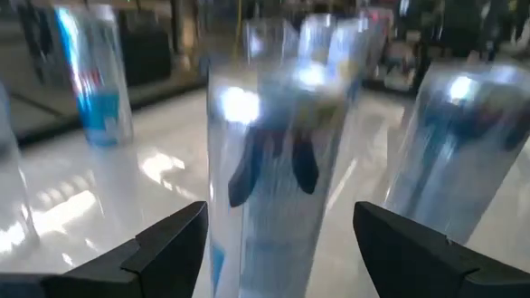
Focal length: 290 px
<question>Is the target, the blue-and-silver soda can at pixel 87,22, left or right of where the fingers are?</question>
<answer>Left.</answer>
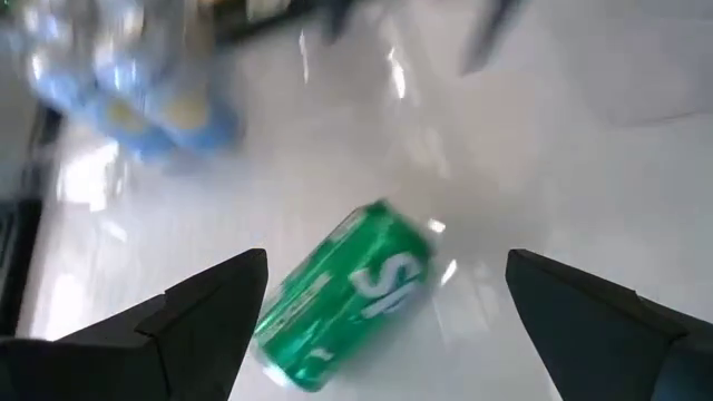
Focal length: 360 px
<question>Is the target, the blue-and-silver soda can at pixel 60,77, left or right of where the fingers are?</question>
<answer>Left.</answer>
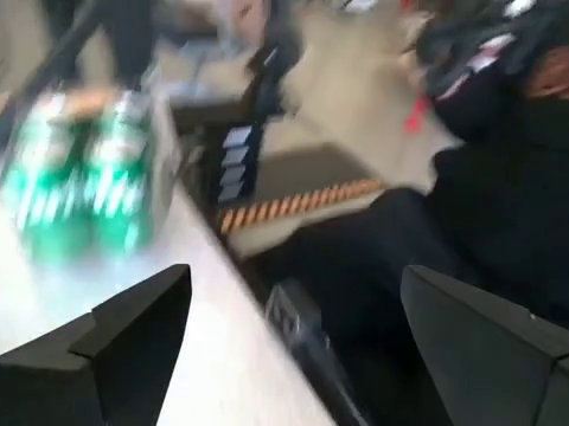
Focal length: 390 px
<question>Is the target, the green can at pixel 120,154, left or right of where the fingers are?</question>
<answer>Left.</answer>
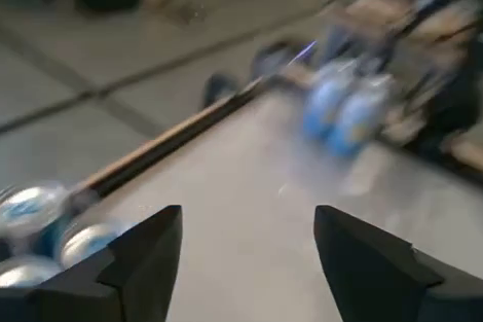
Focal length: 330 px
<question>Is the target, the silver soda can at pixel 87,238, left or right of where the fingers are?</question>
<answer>Left.</answer>
